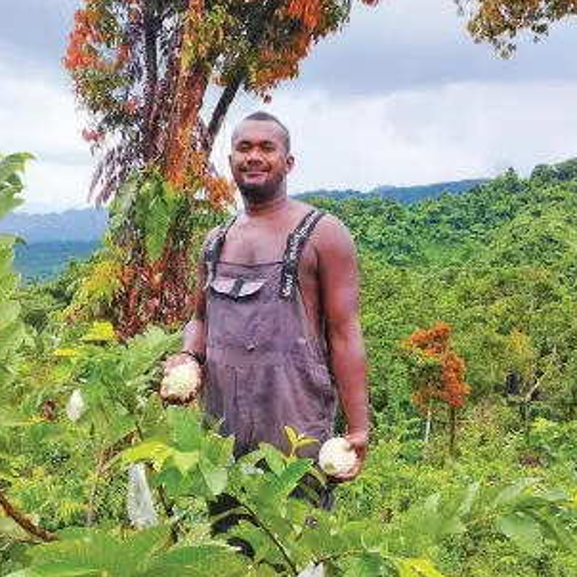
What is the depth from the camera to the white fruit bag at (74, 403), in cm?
189.1
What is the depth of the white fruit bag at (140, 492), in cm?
187.5
